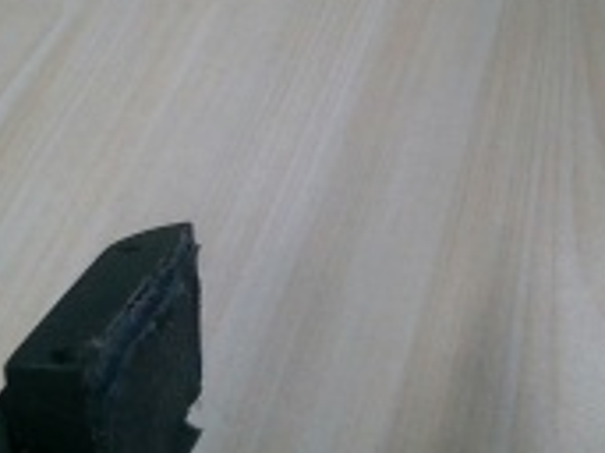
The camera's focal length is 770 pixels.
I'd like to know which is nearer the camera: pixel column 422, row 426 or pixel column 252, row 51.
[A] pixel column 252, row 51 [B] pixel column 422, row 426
[B]
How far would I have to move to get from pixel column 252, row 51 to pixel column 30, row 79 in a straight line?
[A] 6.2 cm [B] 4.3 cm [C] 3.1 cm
[A]
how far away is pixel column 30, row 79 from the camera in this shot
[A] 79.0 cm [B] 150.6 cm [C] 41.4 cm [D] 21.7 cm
[D]
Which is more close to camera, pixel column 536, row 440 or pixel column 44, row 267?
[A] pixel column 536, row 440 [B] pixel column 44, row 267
[A]
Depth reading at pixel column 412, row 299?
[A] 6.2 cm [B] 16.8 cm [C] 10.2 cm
[B]
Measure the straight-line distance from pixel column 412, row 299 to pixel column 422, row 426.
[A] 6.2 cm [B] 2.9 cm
[B]
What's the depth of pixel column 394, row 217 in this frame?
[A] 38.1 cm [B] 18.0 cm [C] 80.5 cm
[B]
